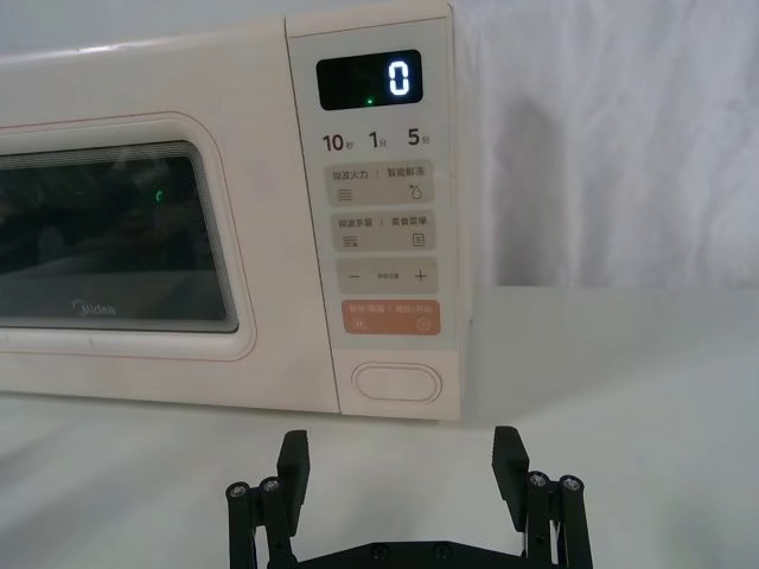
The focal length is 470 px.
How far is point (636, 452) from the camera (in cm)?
28.1
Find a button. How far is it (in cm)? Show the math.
Location: (399, 382)
Edge pixels: (352, 379), (441, 384)
Apparent span = sqrt((441 - 352)^2 + (384 - 379)^2) = 89 px
Physical span: about 5.7 cm
Depth = focal length * physical span / apparent span = 470 * 5.7 / 89 = 30.1 cm
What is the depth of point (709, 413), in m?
0.31
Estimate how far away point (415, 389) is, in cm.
29.5
